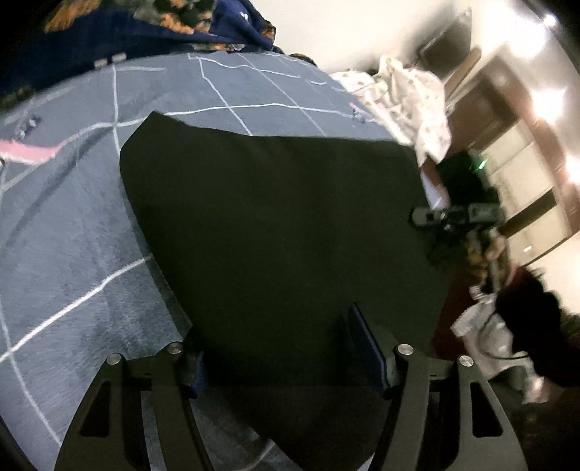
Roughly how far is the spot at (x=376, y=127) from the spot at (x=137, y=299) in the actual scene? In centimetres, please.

Approx. 54.9 cm.

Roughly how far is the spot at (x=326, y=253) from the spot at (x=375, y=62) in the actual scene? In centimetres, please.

Approx. 117.7 cm.

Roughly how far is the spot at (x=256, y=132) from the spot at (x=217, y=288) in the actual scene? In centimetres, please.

Approx. 16.9 cm.

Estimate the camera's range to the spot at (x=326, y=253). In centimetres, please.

Approx. 14.0 cm.

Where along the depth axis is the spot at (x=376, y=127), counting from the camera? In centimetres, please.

Approx. 46.2 cm.

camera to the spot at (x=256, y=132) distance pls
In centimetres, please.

Approx. 21.1 cm.

